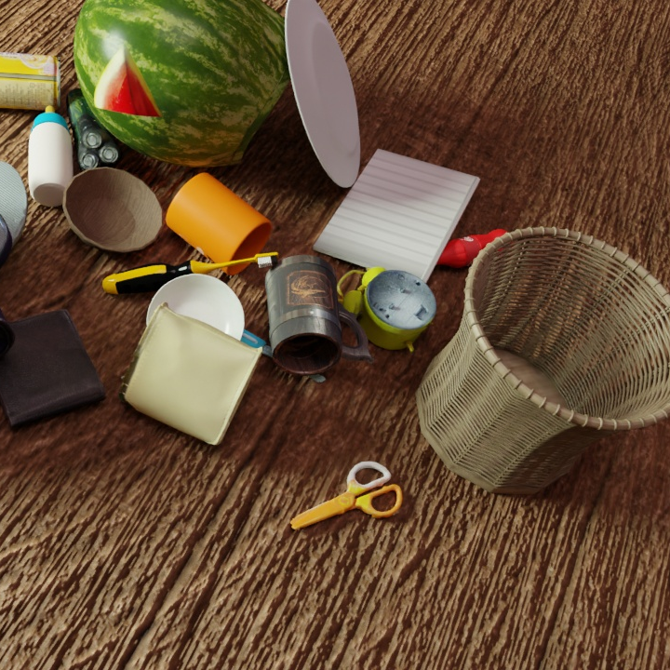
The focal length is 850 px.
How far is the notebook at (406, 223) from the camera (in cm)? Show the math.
Endpoints: (419, 160), (363, 267)
Physical size ~ 15.2 cm
Size in the image = sqrt((419 - 363)**2 + (267 - 160)**2) = 121 px
Distance from the camera = focal length * physical size / size in the image = 850 * 15.2 / 121 = 106.8 cm
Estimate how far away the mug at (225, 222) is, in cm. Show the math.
Endpoints: (179, 188), (261, 252)
Physical size ~ 12.1 cm
Size in the image = sqrt((261 - 179)**2 + (252 - 188)**2) = 104 px
Distance from the camera = focal length * physical size / size in the image = 850 * 12.1 / 104 = 98.9 cm
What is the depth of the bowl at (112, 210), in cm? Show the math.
Endpoints: (63, 210), (162, 210)
Physical size ~ 11.4 cm
Size in the image = 162 - 63 = 99 px
Distance from the camera = focal length * physical size / size in the image = 850 * 11.4 / 99 = 97.9 cm
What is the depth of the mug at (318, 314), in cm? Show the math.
Endpoints: (312, 255), (312, 374)
Physical size ~ 13.0 cm
Size in the image = 374 - 255 = 119 px
Distance from the camera = focal length * physical size / size in the image = 850 * 13.0 / 119 = 92.9 cm
